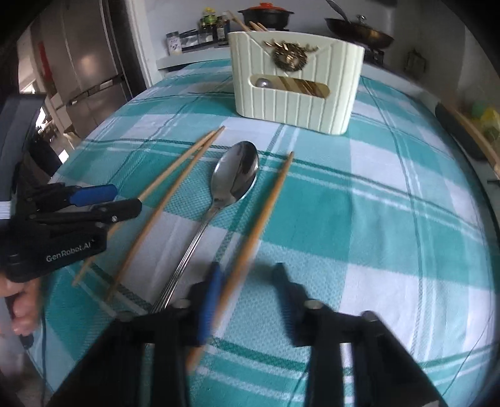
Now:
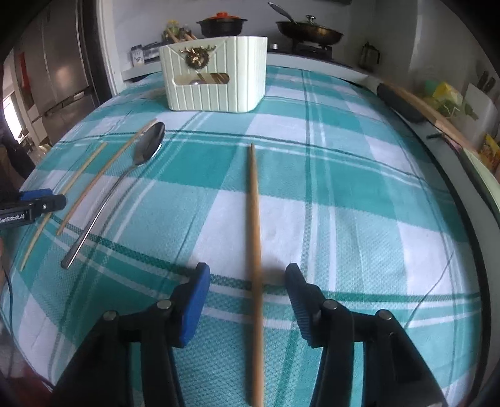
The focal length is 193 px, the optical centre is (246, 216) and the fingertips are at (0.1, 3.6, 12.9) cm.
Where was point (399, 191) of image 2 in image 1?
[471, 252]
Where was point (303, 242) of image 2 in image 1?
[415, 322]
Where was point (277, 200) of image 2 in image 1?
[400, 277]
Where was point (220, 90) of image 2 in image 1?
[315, 104]
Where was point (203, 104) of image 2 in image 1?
[287, 116]
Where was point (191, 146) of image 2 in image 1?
[294, 184]
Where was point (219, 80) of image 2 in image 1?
[306, 88]
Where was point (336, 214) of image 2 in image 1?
[437, 287]
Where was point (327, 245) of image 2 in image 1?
[429, 321]
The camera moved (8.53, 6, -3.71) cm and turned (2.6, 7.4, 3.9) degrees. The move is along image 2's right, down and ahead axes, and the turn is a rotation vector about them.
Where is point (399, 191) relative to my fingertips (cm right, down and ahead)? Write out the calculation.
In image 1: (471, 252)
Lens distortion: too large to triangulate
Estimated depth: about 17.3 cm
Right of the camera: about 18.1 cm
Down from the camera: about -2.9 cm
Offset = (right, down, depth) - fingertips = (18.1, -2.9, 17.3) - (0.1, 3.6, 12.9) = (18.0, -6.5, 4.4) cm
Would the fingertips close on that exact spot? no
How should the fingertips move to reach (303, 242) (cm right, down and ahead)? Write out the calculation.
In image 1: (415, 322)
Lens distortion: too large to triangulate
Estimated depth: about 13.9 cm
Right of the camera: about 4.3 cm
Down from the camera: about 1.9 cm
Offset = (right, down, depth) - fingertips = (4.3, 1.9, 13.9) - (0.1, 3.6, 12.9) = (4.2, -1.7, 1.0) cm
Would the fingertips close on that exact spot? maybe
